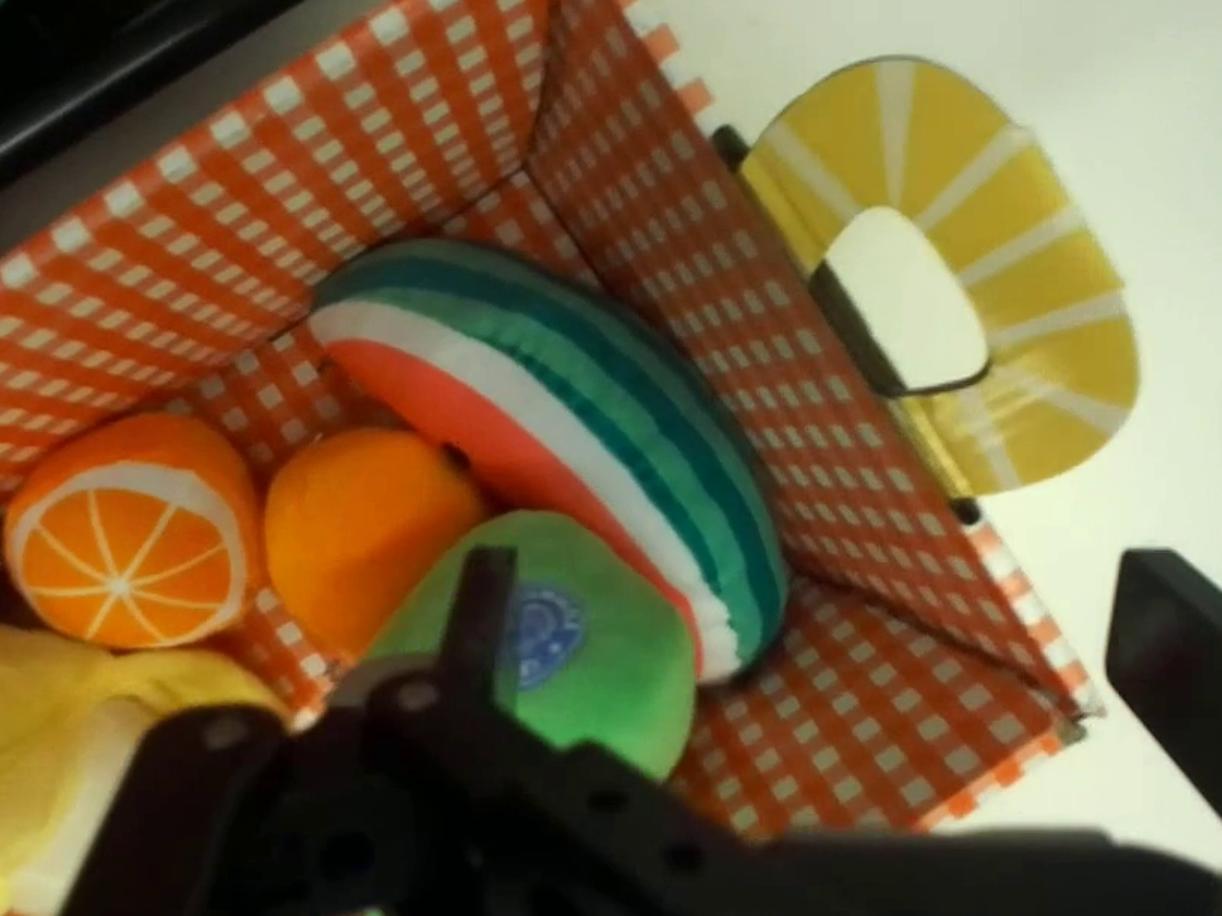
Prompt: Check whether the width of the half-orange plush seen at 132,538 is under 40 millimeters. (Y/N)
Response: N

Prompt: Out of the half-orange plush seen at 132,538 and the yellow handle, which one is the farther away?
Response: the half-orange plush

